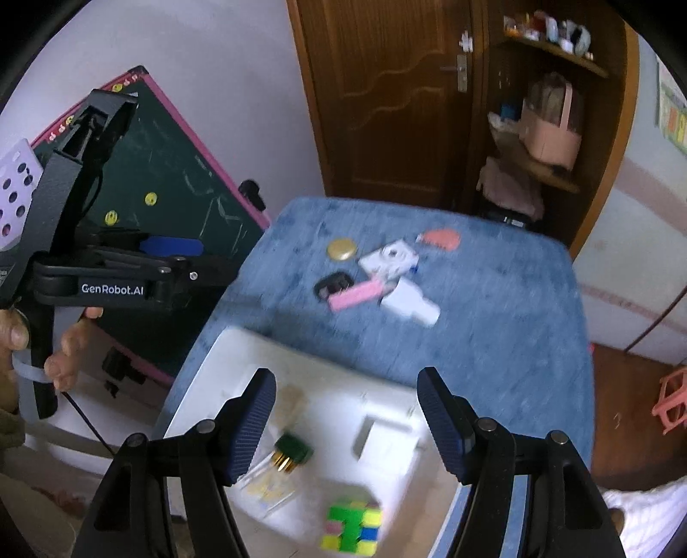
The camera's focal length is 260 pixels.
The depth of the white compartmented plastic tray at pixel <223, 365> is 12 inches.
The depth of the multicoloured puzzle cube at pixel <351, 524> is 8 inches.
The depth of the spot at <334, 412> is 12 inches.
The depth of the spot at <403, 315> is 15 inches.
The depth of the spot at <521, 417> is 11 inches.
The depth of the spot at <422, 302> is 15 inches.
